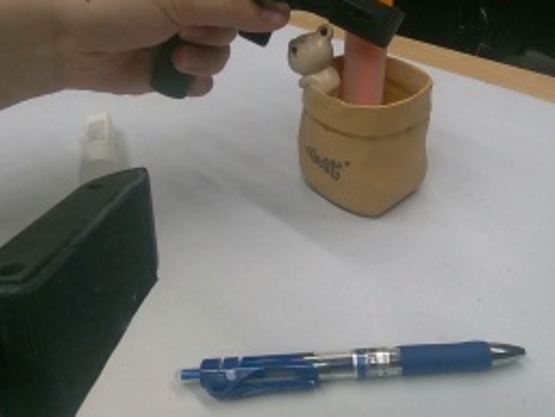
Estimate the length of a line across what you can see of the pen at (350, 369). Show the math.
Physical span ~ 14.5 cm
Edge pixels: (184, 381), (520, 357)
Span in pixels = sqrt((520 - 184)**2 + (381 - 357)**2) = 337 px
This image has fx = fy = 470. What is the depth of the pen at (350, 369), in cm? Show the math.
Distance = focal length * physical span / span in pixels = 470 * 14.5 / 337 = 20.2 cm
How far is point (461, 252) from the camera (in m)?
0.26
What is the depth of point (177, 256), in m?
0.27
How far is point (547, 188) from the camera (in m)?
0.30
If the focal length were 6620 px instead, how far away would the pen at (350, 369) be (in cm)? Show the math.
Distance = focal length * physical span / span in pixels = 6620 * 14.5 / 337 = 284.8 cm
